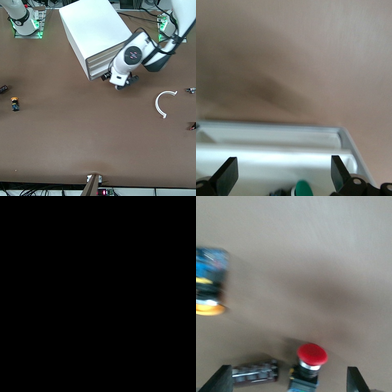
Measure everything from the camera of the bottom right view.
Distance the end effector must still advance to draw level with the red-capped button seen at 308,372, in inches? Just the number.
3.2
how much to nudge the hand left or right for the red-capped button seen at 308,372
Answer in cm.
1.6 right
